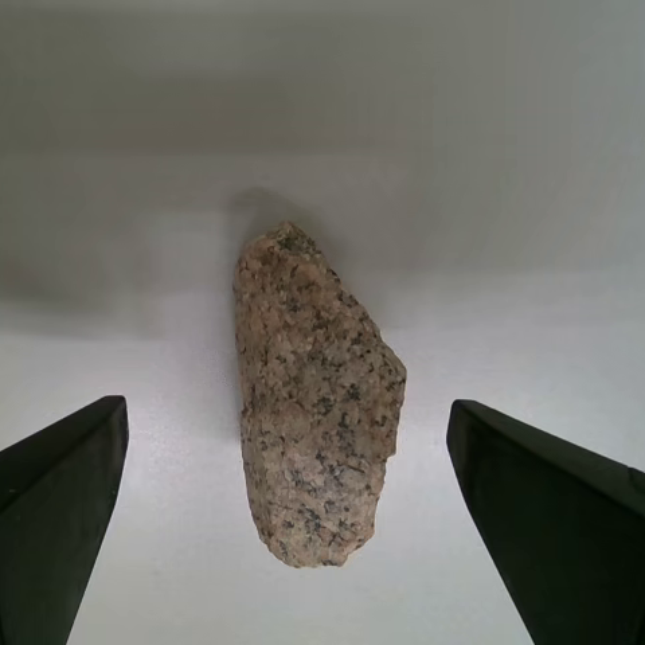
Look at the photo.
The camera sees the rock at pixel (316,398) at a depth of 10.8 cm.
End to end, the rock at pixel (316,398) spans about 7.0 cm.
